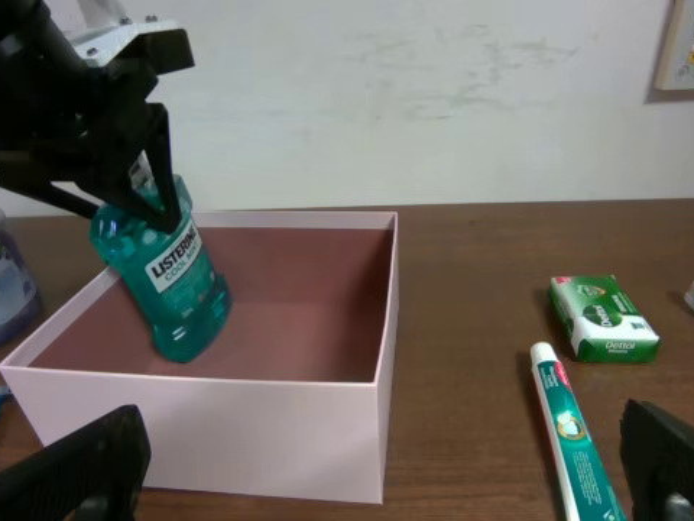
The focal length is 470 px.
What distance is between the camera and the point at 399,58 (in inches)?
21.18

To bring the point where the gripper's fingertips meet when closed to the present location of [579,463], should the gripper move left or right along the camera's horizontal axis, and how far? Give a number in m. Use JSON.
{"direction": "right", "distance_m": 0.125}

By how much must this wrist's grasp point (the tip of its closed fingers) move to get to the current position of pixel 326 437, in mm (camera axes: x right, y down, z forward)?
(-15, 52, 136)

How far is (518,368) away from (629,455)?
0.889 feet

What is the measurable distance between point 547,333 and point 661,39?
15.41 inches

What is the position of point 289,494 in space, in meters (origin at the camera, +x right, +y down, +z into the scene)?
(-0.031, 0.130, 0.262)

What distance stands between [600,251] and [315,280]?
12.28 inches

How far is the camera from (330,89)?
22.03 inches

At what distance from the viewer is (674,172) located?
58.9cm

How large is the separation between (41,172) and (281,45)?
1.189 ft

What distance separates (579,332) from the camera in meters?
0.342

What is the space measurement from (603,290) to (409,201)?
0.300 m

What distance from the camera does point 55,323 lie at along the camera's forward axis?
0.908ft

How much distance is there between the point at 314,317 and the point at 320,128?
10.78 inches

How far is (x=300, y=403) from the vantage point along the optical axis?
0.220 metres

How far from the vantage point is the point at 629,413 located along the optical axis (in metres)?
0.089

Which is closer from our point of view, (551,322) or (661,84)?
(551,322)

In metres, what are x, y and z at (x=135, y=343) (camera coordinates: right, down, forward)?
(-0.155, 0.061, 0.353)

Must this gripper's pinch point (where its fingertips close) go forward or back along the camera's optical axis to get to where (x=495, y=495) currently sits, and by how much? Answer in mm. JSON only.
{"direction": "forward", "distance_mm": 164}

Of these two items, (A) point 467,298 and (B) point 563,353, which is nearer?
(B) point 563,353

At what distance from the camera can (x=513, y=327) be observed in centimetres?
38.7

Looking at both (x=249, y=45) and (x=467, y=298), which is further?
(x=249, y=45)

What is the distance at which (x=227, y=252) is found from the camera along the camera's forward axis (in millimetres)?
414

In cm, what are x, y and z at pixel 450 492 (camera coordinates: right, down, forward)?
(5.9, 13.1, 26.2)

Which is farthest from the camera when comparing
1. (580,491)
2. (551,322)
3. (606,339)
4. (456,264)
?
(456,264)

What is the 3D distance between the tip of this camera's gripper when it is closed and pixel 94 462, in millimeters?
49

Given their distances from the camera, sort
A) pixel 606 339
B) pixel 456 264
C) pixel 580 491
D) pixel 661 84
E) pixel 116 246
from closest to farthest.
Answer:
1. pixel 580 491
2. pixel 116 246
3. pixel 606 339
4. pixel 456 264
5. pixel 661 84
